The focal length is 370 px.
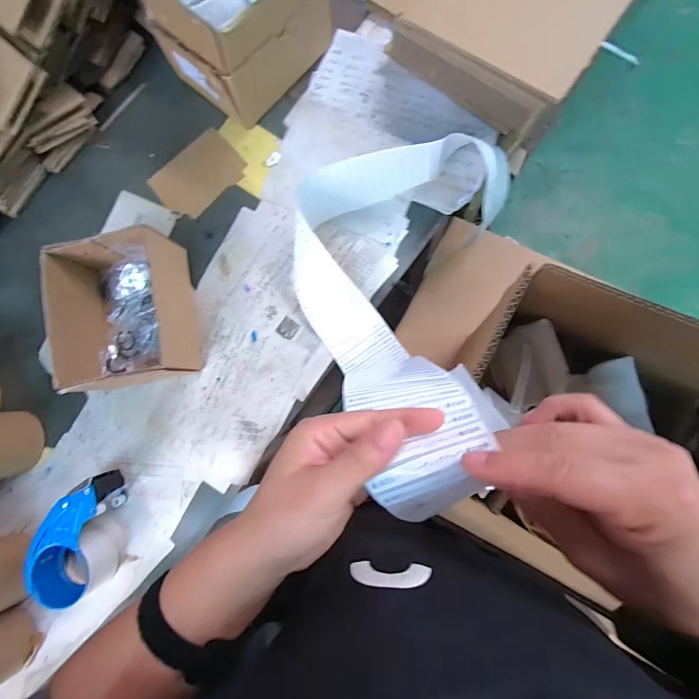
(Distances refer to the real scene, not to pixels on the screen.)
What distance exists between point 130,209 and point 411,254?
1.402 ft

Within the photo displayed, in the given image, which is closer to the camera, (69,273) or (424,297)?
(69,273)

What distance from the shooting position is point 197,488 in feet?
1.651

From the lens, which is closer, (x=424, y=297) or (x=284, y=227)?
(x=284, y=227)

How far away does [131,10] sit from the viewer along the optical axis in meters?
0.547

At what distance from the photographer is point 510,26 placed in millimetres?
578

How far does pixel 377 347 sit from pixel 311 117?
357 millimetres

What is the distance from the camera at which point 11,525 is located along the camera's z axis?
1.730ft

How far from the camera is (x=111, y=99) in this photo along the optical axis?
1.909 ft

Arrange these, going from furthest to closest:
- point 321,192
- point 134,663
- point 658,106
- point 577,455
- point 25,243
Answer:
1. point 658,106
2. point 25,243
3. point 321,192
4. point 134,663
5. point 577,455

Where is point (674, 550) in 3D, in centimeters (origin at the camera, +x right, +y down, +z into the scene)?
(12.9, 8.0, 14.7)

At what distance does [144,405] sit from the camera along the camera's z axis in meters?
0.525

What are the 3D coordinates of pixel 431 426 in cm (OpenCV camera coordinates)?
(5.0, 4.7, 22.7)

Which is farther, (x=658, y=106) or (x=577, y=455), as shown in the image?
(x=658, y=106)

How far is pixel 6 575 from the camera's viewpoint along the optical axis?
0.467 metres

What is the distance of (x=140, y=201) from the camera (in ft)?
1.839

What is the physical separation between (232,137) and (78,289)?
0.310 meters

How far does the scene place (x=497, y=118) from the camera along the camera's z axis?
491mm

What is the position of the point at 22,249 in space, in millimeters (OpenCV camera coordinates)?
(-514, -157, 581)

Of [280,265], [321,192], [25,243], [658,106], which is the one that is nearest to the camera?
[321,192]

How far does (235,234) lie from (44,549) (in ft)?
1.547

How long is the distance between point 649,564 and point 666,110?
180.6 cm

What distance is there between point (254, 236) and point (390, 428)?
426 mm
